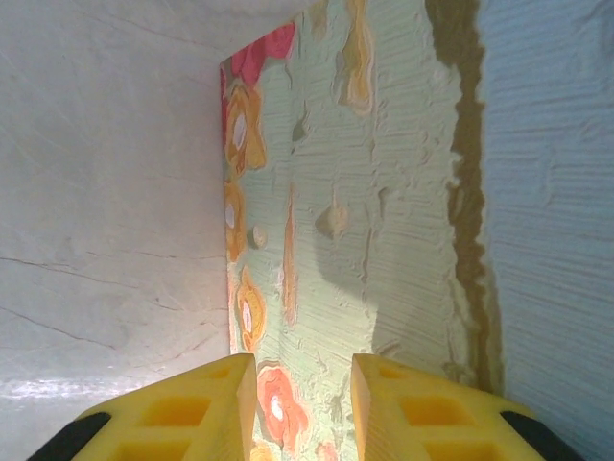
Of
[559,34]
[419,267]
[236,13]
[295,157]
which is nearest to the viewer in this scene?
[559,34]

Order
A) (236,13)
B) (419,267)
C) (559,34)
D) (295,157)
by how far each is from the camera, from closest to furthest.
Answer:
(559,34)
(419,267)
(295,157)
(236,13)

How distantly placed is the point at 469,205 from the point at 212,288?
0.13 m

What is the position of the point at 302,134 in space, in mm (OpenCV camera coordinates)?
(0, -29, 114)

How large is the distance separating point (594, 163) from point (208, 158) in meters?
0.14

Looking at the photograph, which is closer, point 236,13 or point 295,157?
point 295,157

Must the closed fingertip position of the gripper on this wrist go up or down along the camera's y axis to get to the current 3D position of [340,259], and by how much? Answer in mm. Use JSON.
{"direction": "up", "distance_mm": 27}

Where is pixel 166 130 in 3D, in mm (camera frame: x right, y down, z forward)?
(-56, -42, 156)

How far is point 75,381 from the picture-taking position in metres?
0.15

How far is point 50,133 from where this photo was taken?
13.5 centimetres

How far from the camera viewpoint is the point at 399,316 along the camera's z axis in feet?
0.28

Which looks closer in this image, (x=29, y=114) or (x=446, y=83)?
(x=446, y=83)

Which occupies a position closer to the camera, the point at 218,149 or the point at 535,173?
the point at 535,173

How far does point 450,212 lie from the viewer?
74 millimetres

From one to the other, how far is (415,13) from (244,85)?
0.08 metres

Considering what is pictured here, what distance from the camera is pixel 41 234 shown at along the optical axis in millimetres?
138

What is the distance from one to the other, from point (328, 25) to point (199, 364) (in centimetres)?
15.4

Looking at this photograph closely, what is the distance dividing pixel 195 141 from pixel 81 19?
0.189ft

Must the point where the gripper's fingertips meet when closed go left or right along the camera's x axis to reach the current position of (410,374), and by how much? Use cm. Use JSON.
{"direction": "right", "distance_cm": 2.2}

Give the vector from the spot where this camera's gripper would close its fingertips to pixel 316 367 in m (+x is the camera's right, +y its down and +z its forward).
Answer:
(0.004, 0.008, 0.027)

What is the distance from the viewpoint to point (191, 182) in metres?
0.17

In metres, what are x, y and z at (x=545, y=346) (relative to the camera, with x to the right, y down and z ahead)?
(0.040, 0.019, 0.062)

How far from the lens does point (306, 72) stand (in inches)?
4.29

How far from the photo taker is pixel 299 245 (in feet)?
0.40

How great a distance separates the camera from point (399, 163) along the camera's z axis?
0.08 metres

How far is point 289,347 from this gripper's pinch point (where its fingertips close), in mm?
41

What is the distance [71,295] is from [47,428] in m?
0.06
